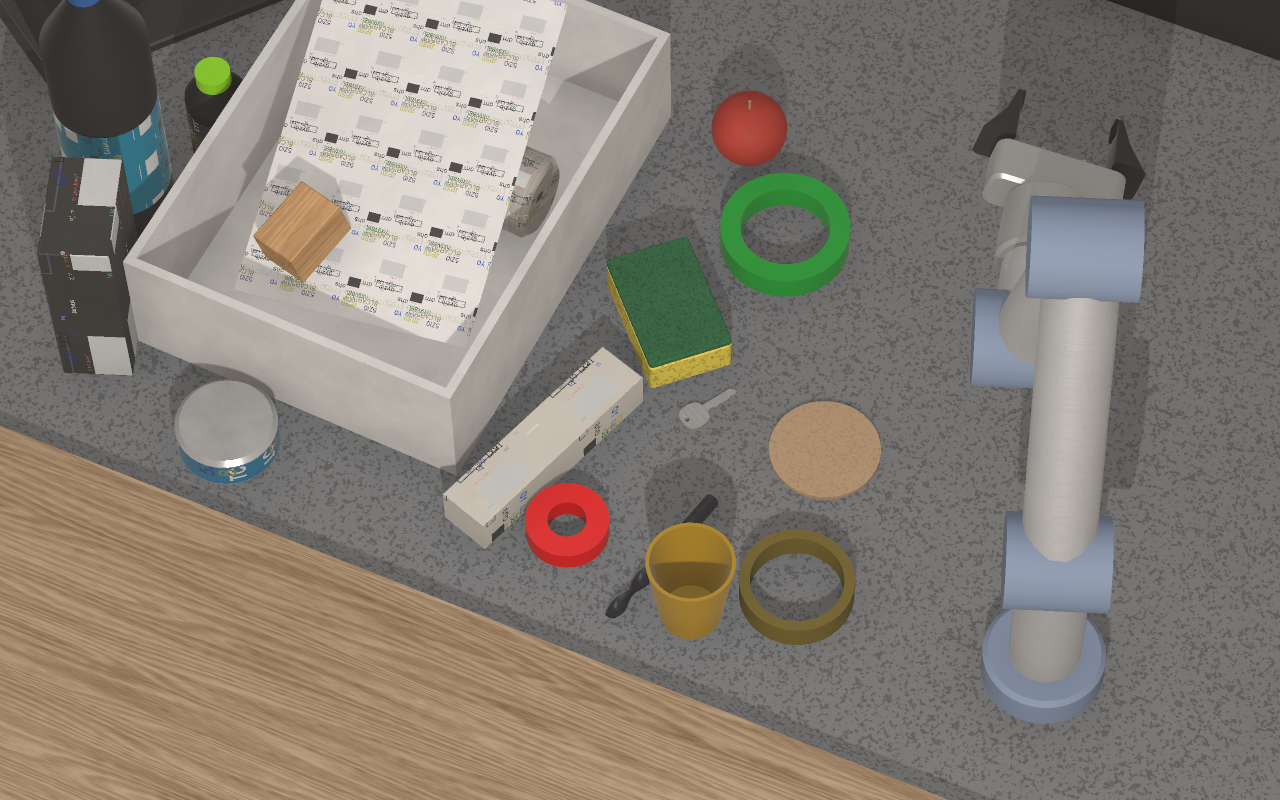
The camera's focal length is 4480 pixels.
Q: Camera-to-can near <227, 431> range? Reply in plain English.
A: 3.66 meters from the camera.
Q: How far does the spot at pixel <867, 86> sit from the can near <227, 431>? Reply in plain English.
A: Around 0.65 meters.
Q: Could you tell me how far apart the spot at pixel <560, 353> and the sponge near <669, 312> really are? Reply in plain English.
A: It's about 0.10 meters.
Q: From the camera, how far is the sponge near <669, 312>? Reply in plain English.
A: The sponge near <669, 312> sits about 3.71 meters away.
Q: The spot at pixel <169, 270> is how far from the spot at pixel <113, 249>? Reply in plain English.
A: Approximately 0.13 meters.
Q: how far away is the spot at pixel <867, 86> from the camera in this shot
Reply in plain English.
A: It's 3.88 meters away.
